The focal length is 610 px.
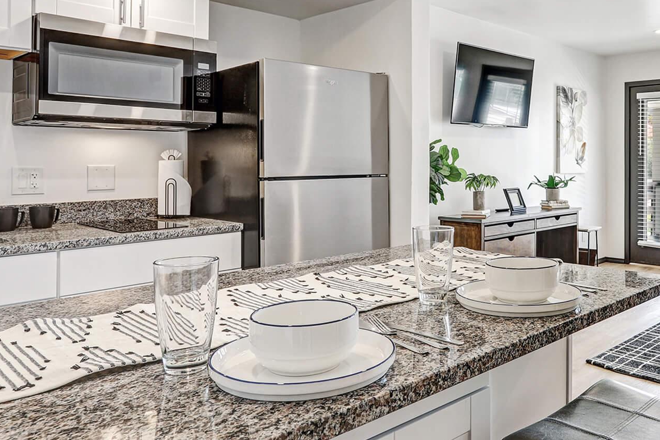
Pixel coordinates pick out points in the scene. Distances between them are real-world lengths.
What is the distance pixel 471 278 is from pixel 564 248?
4364 millimetres

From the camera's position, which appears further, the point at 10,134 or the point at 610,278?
the point at 10,134

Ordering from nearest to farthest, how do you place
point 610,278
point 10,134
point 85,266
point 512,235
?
point 610,278
point 85,266
point 10,134
point 512,235

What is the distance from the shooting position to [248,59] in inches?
149

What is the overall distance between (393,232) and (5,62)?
78.5 inches

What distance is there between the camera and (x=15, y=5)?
2.58 meters

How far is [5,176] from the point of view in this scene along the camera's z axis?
3039 millimetres

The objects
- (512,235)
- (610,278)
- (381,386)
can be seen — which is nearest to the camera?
(381,386)

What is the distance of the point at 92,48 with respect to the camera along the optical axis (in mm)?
2744

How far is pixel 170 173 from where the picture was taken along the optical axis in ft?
11.1

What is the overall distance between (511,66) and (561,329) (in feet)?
14.8

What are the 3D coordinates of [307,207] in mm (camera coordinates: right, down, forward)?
(-96, -67, 3064)

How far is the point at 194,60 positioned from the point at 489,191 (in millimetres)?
3025

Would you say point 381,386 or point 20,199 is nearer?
point 381,386

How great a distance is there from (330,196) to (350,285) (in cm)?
177

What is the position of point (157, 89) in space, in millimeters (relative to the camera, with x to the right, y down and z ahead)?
(-772, -607, 2951)

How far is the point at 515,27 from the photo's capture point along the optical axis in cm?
519

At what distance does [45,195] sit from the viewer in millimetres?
3156

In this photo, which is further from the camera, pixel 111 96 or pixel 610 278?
pixel 111 96

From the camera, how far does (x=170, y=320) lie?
0.89 meters

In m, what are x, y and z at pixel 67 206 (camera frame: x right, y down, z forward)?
(-1.22, -0.08, 3.20)

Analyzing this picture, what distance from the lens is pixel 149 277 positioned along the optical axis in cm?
278

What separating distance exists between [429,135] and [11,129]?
2.18 metres
